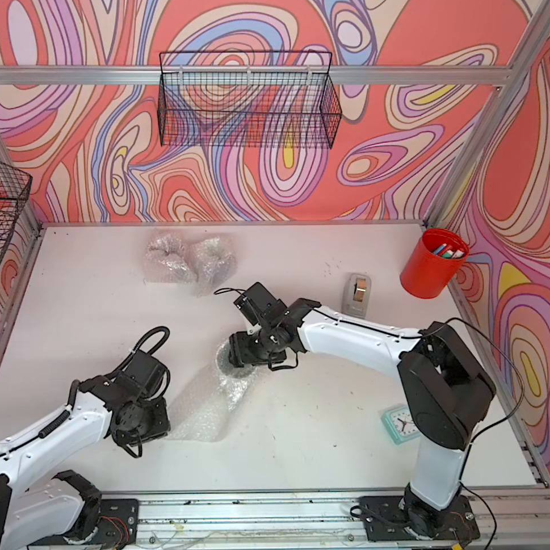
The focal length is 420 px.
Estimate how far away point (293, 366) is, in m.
0.74
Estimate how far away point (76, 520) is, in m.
0.63
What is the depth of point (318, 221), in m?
1.27
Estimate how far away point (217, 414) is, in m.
0.88
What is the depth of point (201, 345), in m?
0.97
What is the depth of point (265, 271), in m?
1.11
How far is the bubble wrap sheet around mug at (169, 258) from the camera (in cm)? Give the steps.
Actual size ≈ 12.9 cm
Edges: (143, 258), (195, 258)
Size in pixels = 195 - 143 = 52 px
Distance = focal length × actual size / size in pixels = 420 × 12.9 / 52 = 104.2 cm
